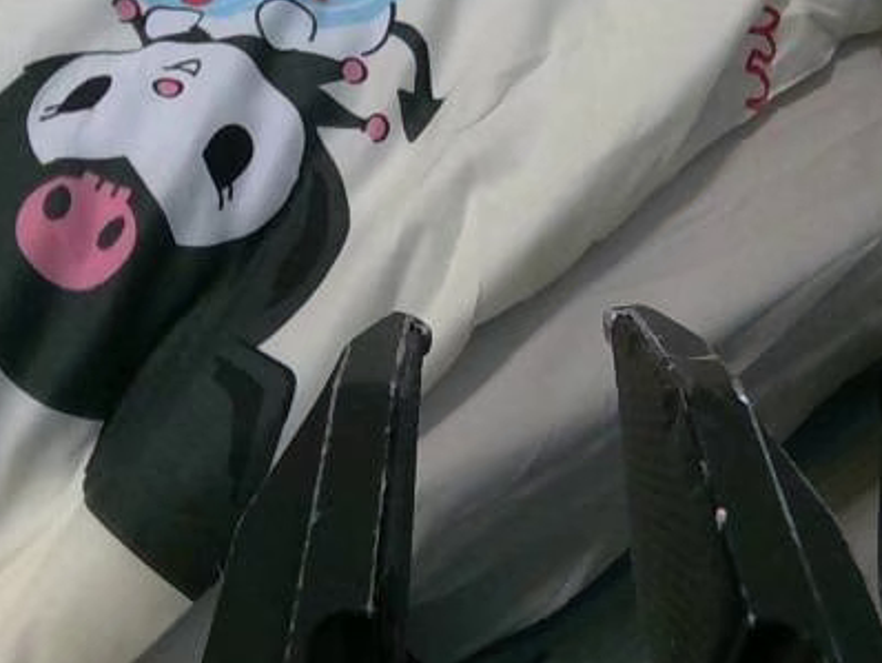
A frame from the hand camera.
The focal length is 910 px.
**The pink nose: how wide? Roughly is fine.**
0.04m.

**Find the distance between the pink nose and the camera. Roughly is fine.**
0.29m.

